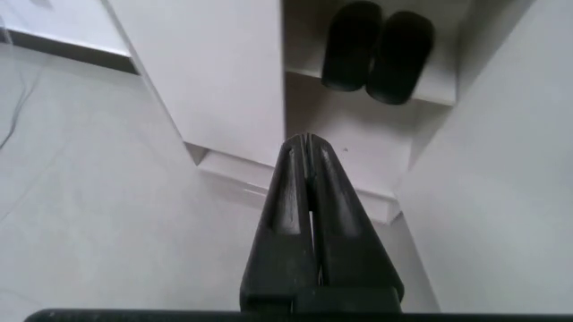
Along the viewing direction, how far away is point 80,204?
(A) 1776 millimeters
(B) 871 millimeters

(B) 871 millimeters

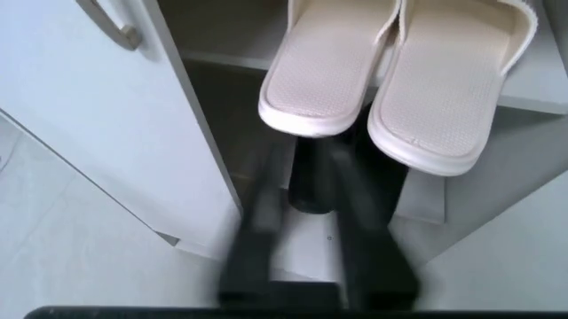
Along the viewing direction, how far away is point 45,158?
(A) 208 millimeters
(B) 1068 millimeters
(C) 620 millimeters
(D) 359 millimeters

(B) 1068 millimeters

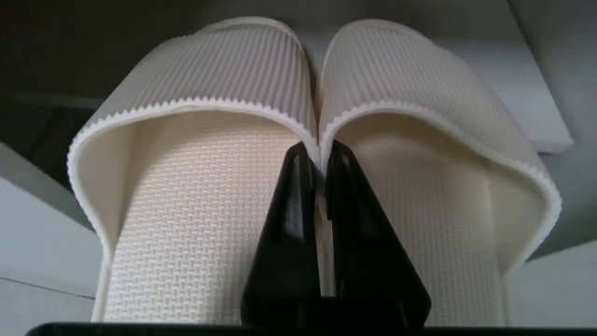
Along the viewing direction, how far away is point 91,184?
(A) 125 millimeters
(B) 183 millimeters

(B) 183 millimeters

